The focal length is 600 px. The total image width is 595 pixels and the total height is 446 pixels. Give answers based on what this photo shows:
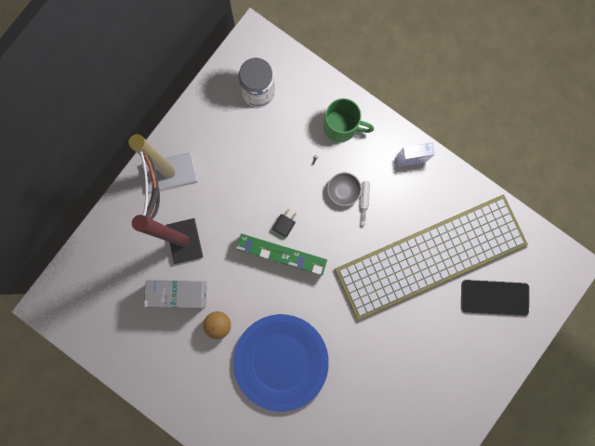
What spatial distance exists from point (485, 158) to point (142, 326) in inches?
53.29

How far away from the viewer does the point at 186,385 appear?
4.469 ft

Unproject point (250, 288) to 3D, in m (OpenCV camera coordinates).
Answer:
(-0.109, 0.152, 1.386)

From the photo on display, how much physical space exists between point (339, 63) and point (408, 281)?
3.461ft

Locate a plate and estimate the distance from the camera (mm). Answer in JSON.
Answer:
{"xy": [281, 362], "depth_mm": 1366}

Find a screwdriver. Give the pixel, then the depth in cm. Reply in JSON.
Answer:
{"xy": [364, 200], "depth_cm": 139.2}

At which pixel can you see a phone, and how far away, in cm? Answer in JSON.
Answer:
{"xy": [495, 297], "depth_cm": 138.5}

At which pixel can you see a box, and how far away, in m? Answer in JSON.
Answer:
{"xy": [415, 154], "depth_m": 1.334}

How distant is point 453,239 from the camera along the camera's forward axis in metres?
1.388

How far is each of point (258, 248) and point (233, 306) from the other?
0.150 meters

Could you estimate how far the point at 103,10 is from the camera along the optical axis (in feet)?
3.476

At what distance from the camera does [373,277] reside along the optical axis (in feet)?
4.516

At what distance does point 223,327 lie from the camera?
1323 millimetres

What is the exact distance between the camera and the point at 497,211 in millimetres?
1396

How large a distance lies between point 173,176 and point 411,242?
57.3cm

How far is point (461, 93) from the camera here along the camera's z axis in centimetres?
215.0

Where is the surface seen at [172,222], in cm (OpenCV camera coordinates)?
(-29.3, -0.1, 139.8)

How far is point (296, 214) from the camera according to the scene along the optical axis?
1.394 metres
